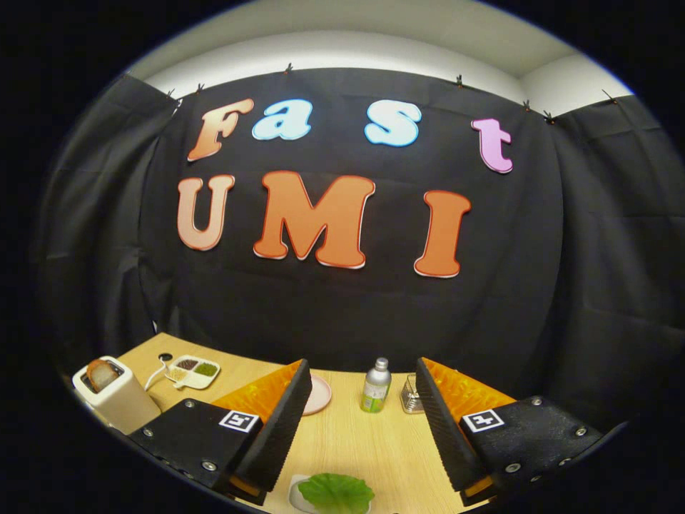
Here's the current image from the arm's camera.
Input: i need the depth for point [465, 137]
[A] 12 inches
[B] 108 inches
[C] 52 inches
[D] 25 inches
Output: [D]
Input: please estimate depth for point [227, 146]
[A] 29 inches
[B] 14 inches
Output: [A]
Input: how far away is point [388, 92] from the camera in this shot
[A] 48 inches
[B] 26 inches
Output: [B]
Input: How far is point [361, 113] from point [556, 248]?
[A] 21 inches
[B] 37 inches
Output: [B]
Input: Depth estimate for point [180, 365], please.
[A] 13 inches
[B] 20 inches
Output: [B]
Input: Camera distance of point [361, 113]?
[A] 197 inches
[B] 51 inches
[C] 101 inches
[D] 26 inches
Output: [D]
Input: From where this photo was taken, how far away is point [557, 222]?
[A] 7 inches
[B] 13 inches
[C] 46 inches
[D] 25 inches
Output: [D]
